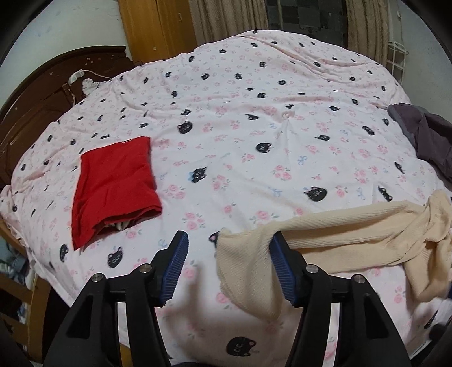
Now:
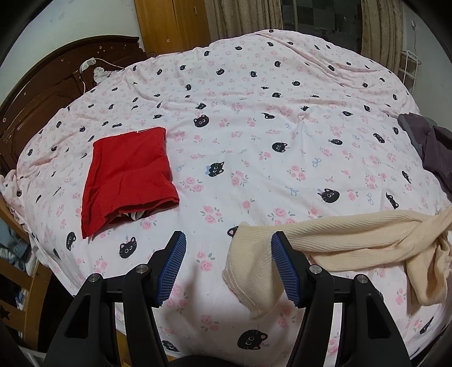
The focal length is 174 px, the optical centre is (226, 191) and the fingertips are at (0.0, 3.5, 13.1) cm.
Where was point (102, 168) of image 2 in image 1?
[89, 181]
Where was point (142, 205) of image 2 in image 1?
[126, 215]
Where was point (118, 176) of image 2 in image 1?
[104, 187]
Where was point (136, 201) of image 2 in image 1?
[120, 212]
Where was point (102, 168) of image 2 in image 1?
[89, 180]
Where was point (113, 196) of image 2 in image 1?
[100, 208]
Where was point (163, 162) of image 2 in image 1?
[146, 172]
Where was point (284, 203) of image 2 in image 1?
[267, 205]
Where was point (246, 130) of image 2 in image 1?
[230, 133]
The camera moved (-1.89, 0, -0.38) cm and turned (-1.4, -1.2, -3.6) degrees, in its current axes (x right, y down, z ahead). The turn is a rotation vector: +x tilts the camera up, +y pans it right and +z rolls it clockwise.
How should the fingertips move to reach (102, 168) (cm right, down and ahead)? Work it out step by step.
Same point in image 1: (89, 181)
Lens distortion: too large to triangulate
Estimated depth ≈ 24.7 cm
Right of the camera ≈ -21.8 cm
Down from the camera ≈ -3.9 cm
From the fingertips = (right, down, depth) - fingertips = (-21.8, -3.9, 24.7) - (0.0, 3.5, 13.1) = (-21.8, -7.4, 11.6) cm
Would the fingertips close on that exact spot? no
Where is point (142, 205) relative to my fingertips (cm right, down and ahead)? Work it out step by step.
Same point in image 1: (126, 215)
Lens distortion: too large to triangulate
Estimated depth ≈ 20.2 cm
Right of the camera ≈ -10.6 cm
Down from the camera ≈ 1.9 cm
From the fingertips = (right, down, depth) - fingertips = (-10.6, 1.9, 20.2) - (0.0, 3.5, 13.1) = (-10.6, -1.6, 7.1) cm
Would the fingertips close on that exact spot? no
